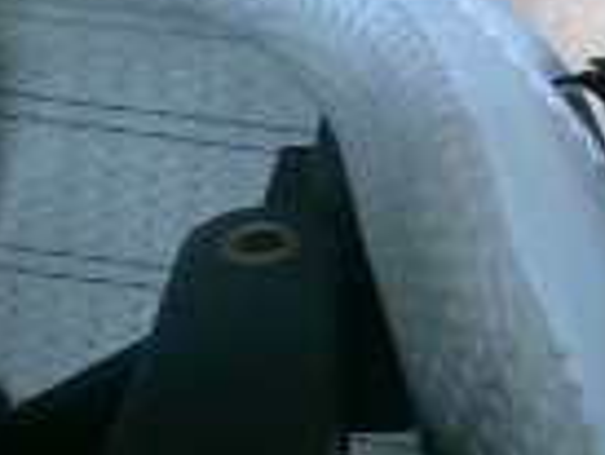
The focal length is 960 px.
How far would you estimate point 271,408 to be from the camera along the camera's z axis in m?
0.06

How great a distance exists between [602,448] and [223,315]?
0.03 metres

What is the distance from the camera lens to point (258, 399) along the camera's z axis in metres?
0.06

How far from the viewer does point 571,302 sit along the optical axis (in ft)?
0.25

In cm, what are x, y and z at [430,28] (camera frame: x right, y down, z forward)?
(1.2, -1.8, 8.7)

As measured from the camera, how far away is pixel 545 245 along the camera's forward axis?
0.251 feet

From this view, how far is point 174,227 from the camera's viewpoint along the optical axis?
0.14 m

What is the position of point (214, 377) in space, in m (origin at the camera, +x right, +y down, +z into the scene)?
(-0.005, 0.010, 0.067)

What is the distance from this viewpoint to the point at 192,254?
0.08 m

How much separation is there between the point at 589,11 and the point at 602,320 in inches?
4.47

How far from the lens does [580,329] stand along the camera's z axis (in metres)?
0.07

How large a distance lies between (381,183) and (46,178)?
6.7 centimetres

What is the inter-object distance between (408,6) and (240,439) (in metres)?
0.04

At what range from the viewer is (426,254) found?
7.7cm

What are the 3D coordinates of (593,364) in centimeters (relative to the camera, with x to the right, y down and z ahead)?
(2.3, 1.1, 7.3)

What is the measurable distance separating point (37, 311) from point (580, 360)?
0.292 feet

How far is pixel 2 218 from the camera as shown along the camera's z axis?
5.41 inches
